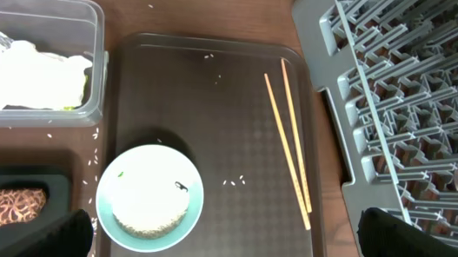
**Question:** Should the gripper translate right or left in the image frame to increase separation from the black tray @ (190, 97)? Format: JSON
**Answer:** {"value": "right"}

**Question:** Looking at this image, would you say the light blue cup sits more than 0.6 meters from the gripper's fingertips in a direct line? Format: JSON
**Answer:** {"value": false}

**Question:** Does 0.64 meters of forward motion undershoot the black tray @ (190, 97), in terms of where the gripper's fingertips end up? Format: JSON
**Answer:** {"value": false}

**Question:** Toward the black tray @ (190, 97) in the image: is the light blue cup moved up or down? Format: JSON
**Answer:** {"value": "up"}

